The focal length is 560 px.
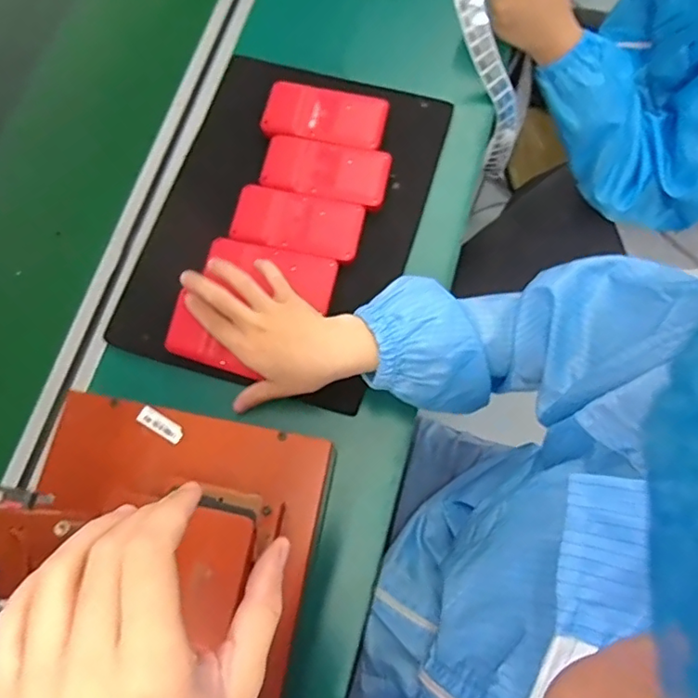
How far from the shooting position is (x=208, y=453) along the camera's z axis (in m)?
0.429

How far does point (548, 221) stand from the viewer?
32.03 inches

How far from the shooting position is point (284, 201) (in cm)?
54.2

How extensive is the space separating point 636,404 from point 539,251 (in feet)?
2.028

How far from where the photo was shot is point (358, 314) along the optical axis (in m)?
0.445

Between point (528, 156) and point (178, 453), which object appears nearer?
point (178, 453)

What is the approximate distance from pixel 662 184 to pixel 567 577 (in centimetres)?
56.8

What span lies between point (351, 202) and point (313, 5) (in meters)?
0.266

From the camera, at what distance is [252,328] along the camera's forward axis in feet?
1.507

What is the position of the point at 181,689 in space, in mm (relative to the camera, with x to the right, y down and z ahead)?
(-53, 108, 178)

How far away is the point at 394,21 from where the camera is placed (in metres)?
0.624

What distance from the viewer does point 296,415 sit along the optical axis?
0.510 metres

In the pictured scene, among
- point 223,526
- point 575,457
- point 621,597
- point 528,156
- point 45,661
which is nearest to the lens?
point 45,661

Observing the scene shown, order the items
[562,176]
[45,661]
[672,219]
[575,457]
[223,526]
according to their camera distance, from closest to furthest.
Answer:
[45,661] < [575,457] < [223,526] < [672,219] < [562,176]

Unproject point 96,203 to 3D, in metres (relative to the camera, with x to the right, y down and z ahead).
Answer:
(-0.265, -0.153, 0.588)

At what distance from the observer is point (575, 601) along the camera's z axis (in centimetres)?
22.4

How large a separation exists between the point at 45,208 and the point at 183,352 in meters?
0.240

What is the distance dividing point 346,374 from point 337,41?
15.77 inches

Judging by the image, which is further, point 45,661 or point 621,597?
point 621,597

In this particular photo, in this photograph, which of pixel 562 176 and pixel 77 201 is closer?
pixel 77 201

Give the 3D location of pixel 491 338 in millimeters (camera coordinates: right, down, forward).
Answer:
(112, -8, 439)

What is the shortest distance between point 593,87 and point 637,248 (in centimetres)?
27.1

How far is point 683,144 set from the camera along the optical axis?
1.994 ft
